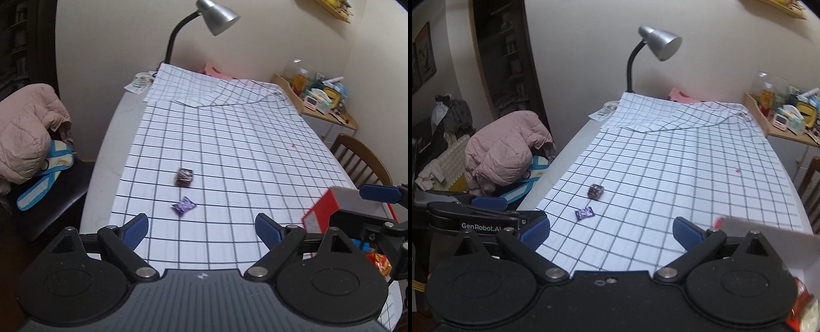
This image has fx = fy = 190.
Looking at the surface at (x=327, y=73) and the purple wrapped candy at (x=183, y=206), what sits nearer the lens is the purple wrapped candy at (x=183, y=206).
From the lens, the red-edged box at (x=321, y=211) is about 323 millimetres away.
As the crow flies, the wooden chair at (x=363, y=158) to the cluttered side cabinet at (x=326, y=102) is 388 millimetres.
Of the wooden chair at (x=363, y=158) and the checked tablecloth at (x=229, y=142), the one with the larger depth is the wooden chair.
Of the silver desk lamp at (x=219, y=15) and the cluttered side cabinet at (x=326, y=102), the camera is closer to the silver desk lamp.
